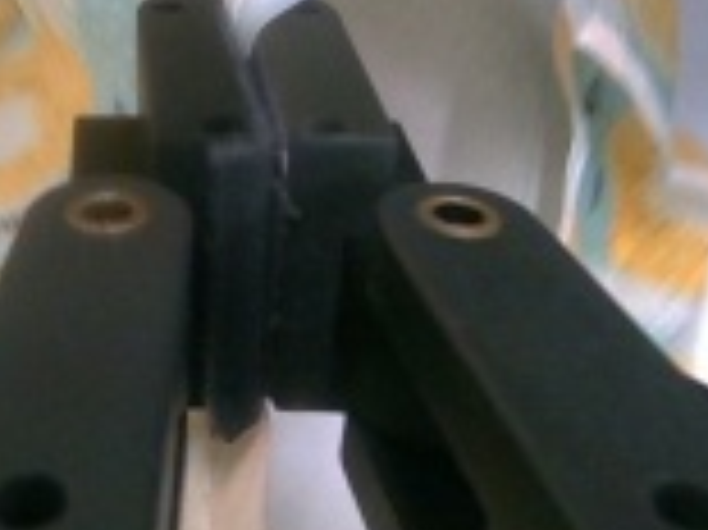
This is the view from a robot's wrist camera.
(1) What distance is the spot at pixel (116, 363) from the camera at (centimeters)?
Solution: approx. 6.4 cm
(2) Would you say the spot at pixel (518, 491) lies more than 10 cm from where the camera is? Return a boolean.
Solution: false
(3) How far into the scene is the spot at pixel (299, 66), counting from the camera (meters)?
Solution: approx. 0.103 m
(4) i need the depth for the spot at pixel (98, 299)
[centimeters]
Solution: approx. 7.0 cm
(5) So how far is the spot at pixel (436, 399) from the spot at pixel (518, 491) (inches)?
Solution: approx. 0.5 in
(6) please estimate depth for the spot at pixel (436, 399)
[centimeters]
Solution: approx. 7.5 cm
